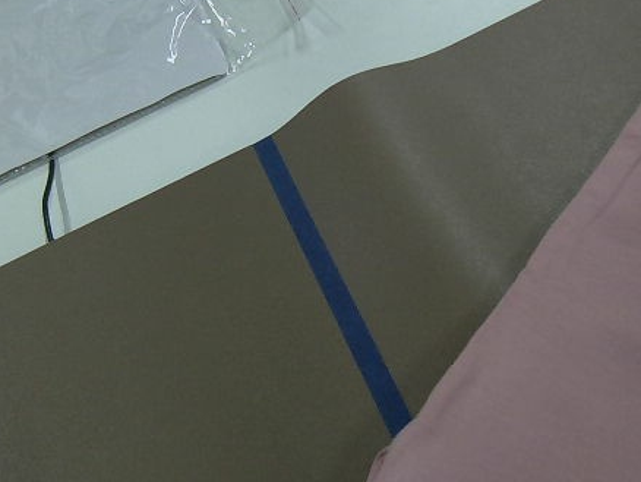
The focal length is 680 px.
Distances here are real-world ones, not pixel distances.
Checking: how far is pixel 81,38 from pixel 179,425?
0.402 meters

Checking: how far is pixel 457,336 from pixel 454,390?
0.022 meters

Checking: how far is pixel 50,56 from pixel 394,374?
0.441 meters

Work out whether pixel 343,13 or pixel 179,425 is the more distant one.
pixel 343,13

Which is further into the scene, pixel 454,390 or pixel 50,56?
pixel 50,56

Of pixel 81,38 and pixel 457,336, is the latter farther from the camera?
no

camera to pixel 394,374 distance pls
0.260 meters

